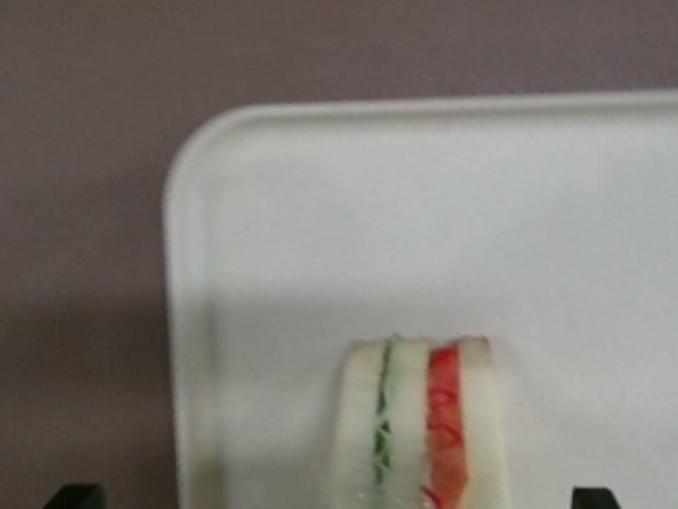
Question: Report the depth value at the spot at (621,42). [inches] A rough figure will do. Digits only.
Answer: 11

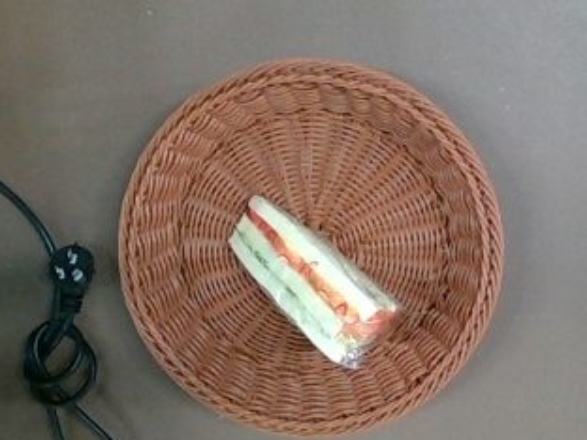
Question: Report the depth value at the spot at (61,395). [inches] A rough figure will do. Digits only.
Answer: 25

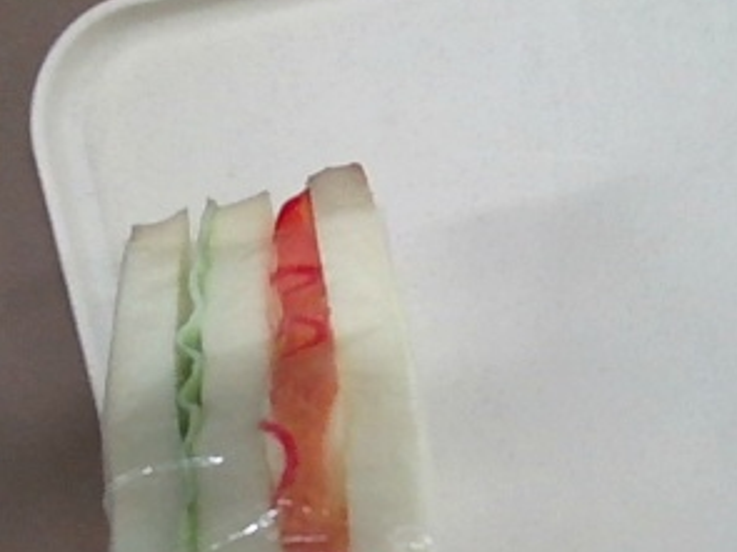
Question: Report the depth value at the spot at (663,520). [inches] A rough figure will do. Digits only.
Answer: 11

